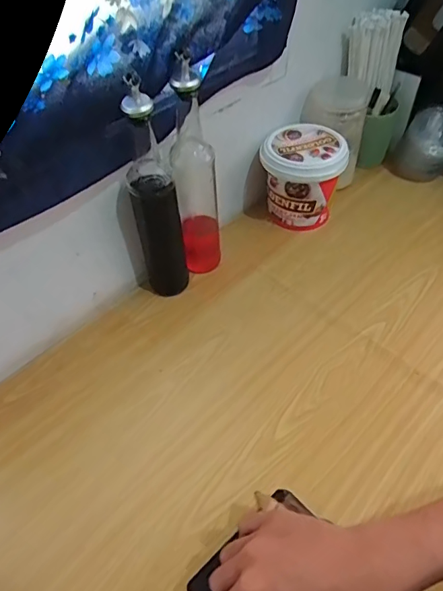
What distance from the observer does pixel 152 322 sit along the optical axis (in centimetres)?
66.4

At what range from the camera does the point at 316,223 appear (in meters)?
0.763

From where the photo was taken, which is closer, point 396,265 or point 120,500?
point 120,500

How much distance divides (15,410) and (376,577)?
0.452 metres

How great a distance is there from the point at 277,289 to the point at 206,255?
0.119 metres

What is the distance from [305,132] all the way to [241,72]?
0.160 m

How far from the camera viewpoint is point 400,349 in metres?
0.604

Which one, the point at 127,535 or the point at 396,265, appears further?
the point at 396,265

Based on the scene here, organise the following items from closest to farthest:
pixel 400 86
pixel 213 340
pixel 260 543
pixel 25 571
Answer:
pixel 260 543, pixel 25 571, pixel 213 340, pixel 400 86

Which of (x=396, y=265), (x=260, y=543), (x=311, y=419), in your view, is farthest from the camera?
(x=396, y=265)

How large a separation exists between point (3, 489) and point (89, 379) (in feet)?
0.503

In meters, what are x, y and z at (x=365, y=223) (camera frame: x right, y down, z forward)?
(0.241, -0.121, 0.770)

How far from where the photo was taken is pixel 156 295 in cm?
69.4

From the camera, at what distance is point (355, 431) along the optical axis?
0.538m

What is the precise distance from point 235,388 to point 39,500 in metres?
0.257

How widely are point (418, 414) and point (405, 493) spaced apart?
9.6cm

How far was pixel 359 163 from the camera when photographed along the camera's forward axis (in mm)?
883

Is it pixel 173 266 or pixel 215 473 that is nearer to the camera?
pixel 215 473

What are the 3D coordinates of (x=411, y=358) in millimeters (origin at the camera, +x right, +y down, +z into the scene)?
(243, 81, 592)

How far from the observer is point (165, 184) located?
55.7cm

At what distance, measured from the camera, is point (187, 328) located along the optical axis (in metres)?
0.654

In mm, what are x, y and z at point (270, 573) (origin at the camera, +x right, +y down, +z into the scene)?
(35, 201, 334)

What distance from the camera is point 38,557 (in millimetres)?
474
